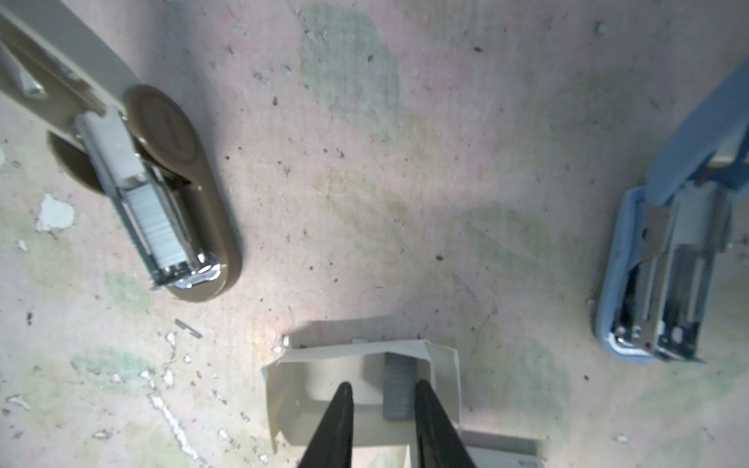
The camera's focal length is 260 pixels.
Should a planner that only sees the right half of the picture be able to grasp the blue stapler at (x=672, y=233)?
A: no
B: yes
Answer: B: yes
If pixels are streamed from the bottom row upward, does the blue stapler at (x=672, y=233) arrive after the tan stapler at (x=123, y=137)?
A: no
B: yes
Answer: A: no
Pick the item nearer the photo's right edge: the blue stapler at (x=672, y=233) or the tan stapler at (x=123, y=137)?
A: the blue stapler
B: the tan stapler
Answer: A: the blue stapler
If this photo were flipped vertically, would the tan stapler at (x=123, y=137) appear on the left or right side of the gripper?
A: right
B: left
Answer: B: left
